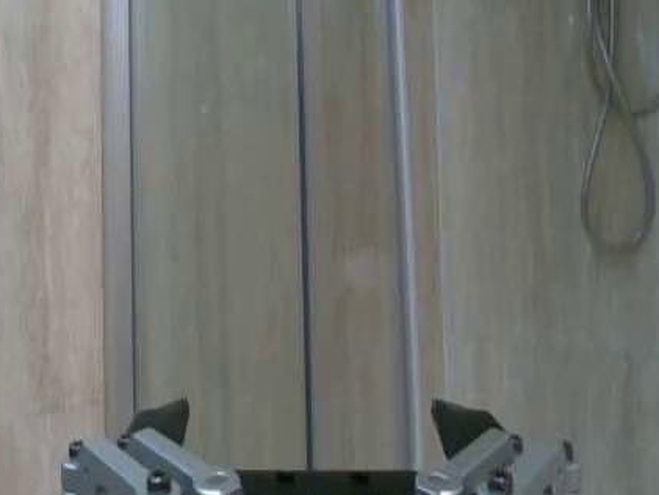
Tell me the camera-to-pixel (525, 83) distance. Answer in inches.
It's about 46.1 inches away.
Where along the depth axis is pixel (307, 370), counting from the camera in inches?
I'd say 17.7 inches.
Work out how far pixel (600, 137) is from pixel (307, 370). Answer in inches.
The distance is about 34.2 inches.
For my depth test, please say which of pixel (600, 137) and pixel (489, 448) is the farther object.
It's pixel (600, 137).
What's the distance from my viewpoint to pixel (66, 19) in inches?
Roughly 26.6 inches.
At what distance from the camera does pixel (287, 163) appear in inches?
Estimated at 18.6 inches.
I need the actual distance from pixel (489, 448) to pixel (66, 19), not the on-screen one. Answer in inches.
Just about 28.4 inches.
